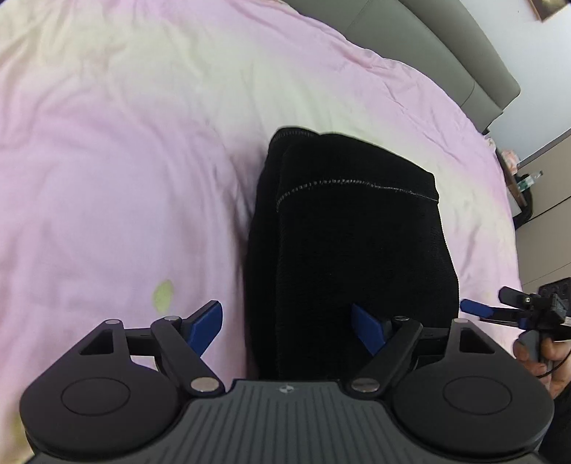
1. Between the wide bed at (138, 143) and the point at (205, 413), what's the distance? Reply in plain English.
The actual distance between the wide bed at (138, 143) and the point at (205, 413) is close to 0.204 metres.
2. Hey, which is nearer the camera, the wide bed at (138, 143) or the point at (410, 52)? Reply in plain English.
In the comparison between the wide bed at (138, 143) and the point at (410, 52), the closer to the camera is the wide bed at (138, 143).
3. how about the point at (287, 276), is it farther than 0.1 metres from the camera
yes
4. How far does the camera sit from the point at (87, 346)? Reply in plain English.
The point at (87, 346) sits 0.066 metres from the camera.
